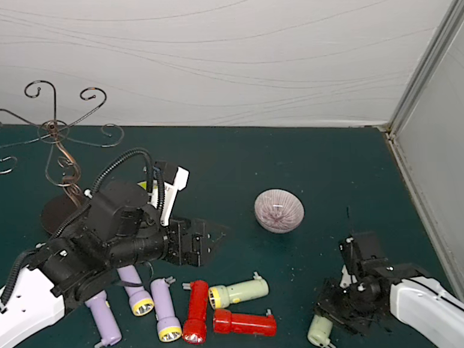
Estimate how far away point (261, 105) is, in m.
1.224
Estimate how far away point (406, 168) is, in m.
1.212
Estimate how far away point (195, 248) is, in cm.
62.4
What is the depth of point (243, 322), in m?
0.845
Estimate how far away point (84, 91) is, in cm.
84.1
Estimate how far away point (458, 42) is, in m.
1.023
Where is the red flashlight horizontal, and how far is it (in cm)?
(239, 324), 84.7 cm
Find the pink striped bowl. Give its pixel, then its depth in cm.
(281, 211), 104.6 cm
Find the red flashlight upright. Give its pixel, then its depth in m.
(195, 327), 0.848 m
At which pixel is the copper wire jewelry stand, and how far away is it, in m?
(96, 226), 0.549 m
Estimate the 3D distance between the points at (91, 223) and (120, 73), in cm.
66.2
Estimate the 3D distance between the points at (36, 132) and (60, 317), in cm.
37.4
